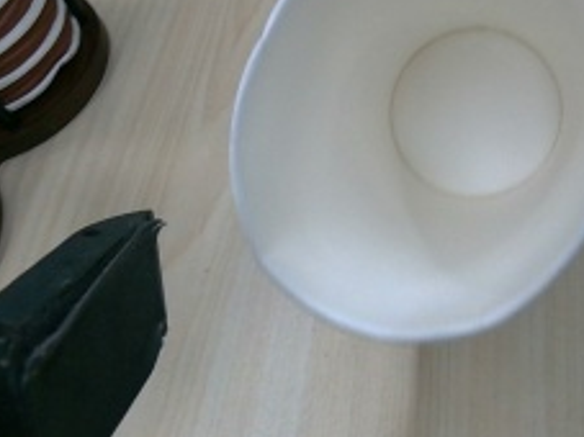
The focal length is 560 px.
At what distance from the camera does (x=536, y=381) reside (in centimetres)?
17.7

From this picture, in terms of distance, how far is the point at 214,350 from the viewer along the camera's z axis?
0.21 metres

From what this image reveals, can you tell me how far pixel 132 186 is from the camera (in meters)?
0.25

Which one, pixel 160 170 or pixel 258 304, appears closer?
pixel 258 304

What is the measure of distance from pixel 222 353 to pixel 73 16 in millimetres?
185

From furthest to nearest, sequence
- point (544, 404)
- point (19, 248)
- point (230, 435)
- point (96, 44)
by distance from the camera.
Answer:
1. point (96, 44)
2. point (19, 248)
3. point (230, 435)
4. point (544, 404)

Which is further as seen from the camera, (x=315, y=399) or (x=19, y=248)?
(x=19, y=248)

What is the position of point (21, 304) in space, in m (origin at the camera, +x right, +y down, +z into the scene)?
(-0.031, 0.010, 0.070)

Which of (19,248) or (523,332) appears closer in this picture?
(523,332)

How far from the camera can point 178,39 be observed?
0.943 feet

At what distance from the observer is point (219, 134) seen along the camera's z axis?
0.832 ft

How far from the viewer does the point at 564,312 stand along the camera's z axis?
7.23 inches

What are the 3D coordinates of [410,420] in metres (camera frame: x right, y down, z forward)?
(0.039, 0.066, 0.182)

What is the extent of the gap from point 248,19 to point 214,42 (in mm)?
21

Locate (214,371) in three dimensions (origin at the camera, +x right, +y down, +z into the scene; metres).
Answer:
(-0.026, 0.054, 0.206)

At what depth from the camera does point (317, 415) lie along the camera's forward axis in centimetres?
19.0

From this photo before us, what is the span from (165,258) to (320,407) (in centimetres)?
8.7

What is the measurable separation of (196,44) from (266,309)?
0.14 metres

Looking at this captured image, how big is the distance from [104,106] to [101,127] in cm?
1.2

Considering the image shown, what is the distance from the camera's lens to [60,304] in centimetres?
7.2

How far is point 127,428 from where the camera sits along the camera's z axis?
0.20 m

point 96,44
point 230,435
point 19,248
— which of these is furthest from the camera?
point 96,44
